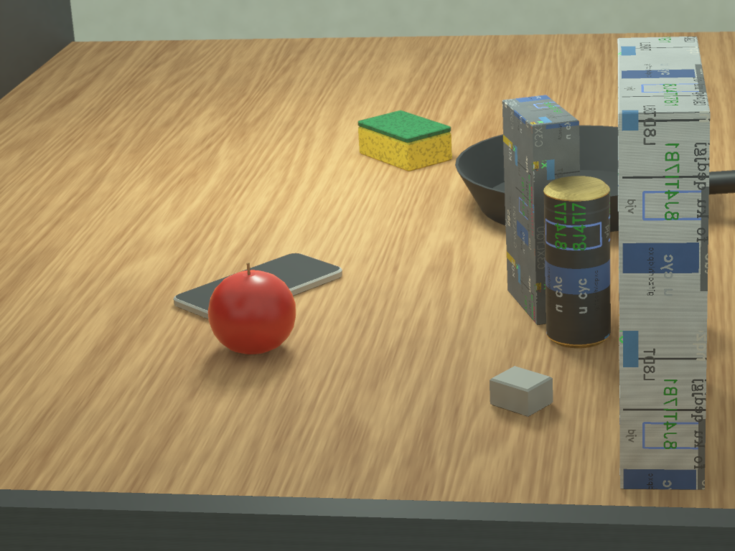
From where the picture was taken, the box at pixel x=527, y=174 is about 5.0ft away.
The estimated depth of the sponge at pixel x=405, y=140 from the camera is 6.4ft.
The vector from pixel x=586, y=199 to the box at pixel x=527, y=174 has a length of 0.3ft.
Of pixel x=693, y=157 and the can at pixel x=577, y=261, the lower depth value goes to pixel x=693, y=157.
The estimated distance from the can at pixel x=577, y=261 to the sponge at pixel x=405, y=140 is 1.7ft.
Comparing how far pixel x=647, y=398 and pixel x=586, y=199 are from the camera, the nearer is pixel x=647, y=398.
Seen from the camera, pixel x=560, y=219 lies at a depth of 4.8ft.
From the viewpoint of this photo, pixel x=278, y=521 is 3.2ft away.
